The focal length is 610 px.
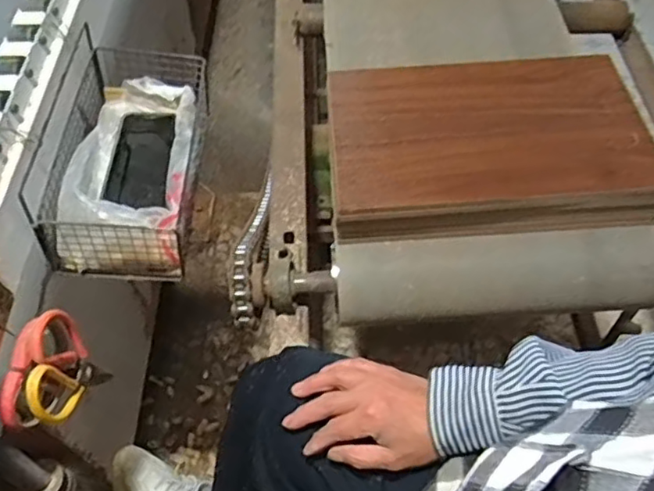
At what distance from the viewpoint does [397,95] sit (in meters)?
0.805

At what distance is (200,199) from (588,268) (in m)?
1.158

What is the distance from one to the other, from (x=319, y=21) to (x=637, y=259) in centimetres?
66.1

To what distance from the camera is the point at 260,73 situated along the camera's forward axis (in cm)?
215.7

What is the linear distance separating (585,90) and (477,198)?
0.851 ft

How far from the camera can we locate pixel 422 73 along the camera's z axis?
83.2 centimetres

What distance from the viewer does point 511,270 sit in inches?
28.78

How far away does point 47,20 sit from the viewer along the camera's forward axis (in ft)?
2.130

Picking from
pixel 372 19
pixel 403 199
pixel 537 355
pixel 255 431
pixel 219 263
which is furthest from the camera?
pixel 219 263

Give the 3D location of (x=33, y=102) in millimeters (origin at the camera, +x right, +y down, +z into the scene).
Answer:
(-288, -140, 608)

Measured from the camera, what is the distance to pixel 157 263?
64.2 centimetres

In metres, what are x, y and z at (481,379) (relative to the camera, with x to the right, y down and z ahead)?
(0.138, 0.119, 0.537)

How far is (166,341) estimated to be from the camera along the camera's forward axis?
4.623 feet

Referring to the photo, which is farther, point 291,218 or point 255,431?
point 291,218

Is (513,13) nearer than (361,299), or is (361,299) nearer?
(361,299)

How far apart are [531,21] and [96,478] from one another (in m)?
1.087

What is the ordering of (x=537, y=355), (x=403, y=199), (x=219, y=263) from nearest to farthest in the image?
(x=537, y=355) < (x=403, y=199) < (x=219, y=263)

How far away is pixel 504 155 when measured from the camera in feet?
2.413

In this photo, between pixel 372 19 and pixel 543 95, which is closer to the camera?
pixel 543 95

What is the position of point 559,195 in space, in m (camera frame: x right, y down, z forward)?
(0.270, -0.058, 0.695)

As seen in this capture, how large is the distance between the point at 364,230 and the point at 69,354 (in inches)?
13.47

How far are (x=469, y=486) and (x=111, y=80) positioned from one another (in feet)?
2.076

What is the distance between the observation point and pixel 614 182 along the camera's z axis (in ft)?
2.286
